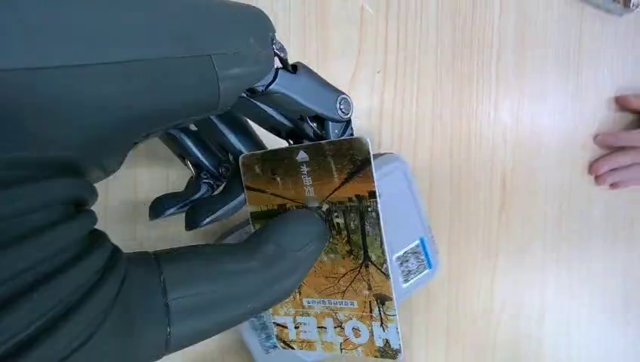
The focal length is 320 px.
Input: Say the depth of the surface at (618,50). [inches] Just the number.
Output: 13.5
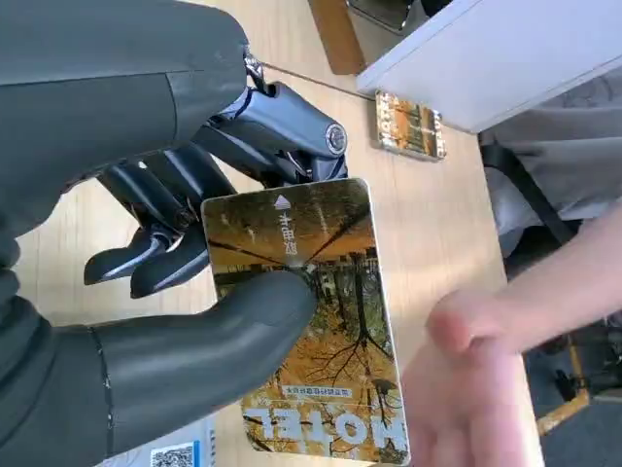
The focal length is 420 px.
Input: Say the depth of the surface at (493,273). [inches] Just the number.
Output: 18.7
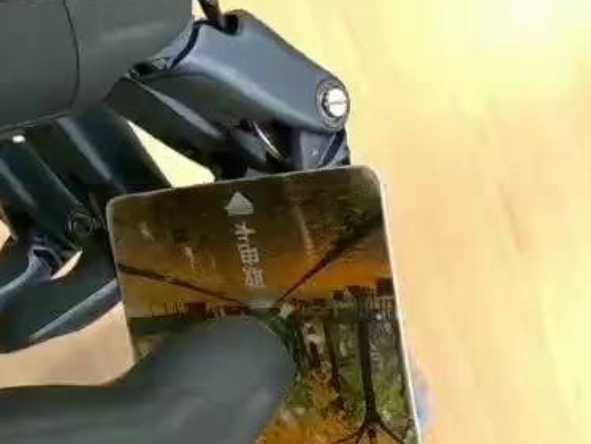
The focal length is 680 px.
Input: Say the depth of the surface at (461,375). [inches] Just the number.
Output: 11.9
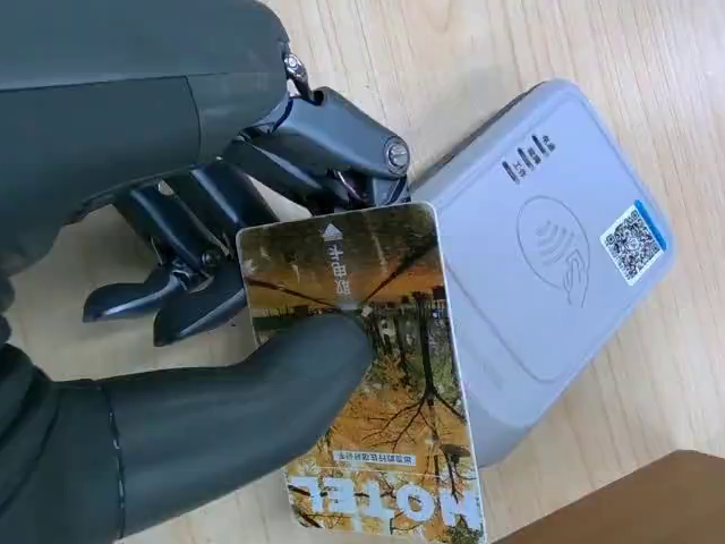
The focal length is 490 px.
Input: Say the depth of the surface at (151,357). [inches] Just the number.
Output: 6.4
